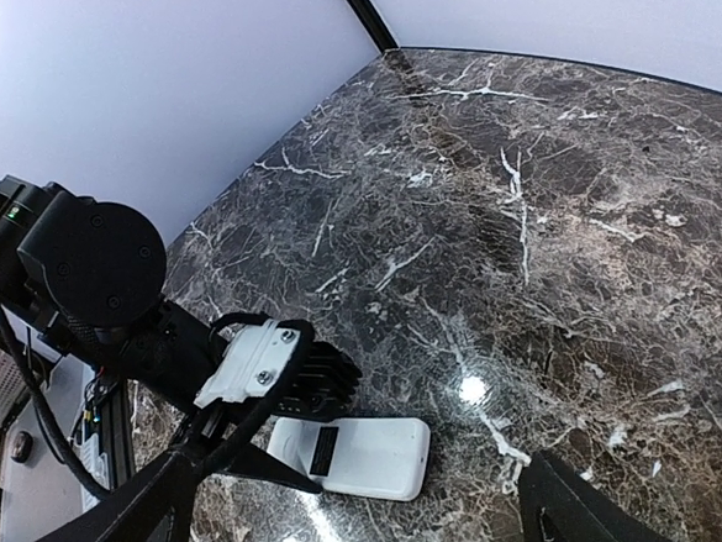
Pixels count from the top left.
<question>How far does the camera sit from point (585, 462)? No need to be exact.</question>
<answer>About 20cm.</answer>
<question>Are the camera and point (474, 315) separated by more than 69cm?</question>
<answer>No.</answer>
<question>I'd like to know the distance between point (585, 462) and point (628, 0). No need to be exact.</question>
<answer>About 43cm.</answer>
